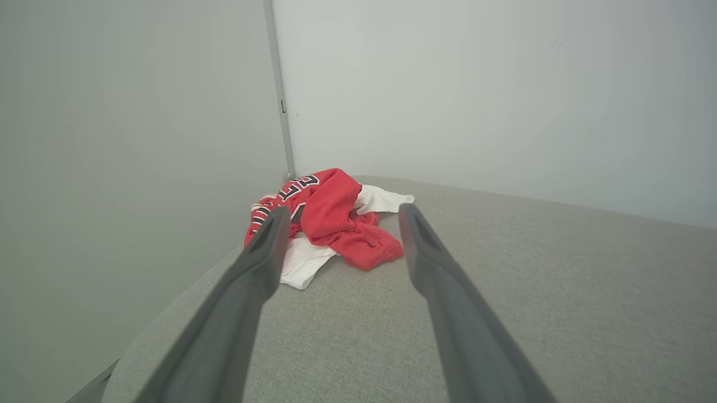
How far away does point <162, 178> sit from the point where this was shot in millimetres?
563 mm or so.

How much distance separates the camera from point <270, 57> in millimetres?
About 756 mm from the camera.

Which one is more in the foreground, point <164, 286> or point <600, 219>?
Point <600, 219>, I think.

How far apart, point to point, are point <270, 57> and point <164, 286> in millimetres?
Best guess: 639 mm.

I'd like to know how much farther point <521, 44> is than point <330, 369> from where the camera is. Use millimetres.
Something like 312 mm.

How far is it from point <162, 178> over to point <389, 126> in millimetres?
About 537 mm, straight-line.

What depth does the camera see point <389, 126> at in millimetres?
It's 723 mm away.

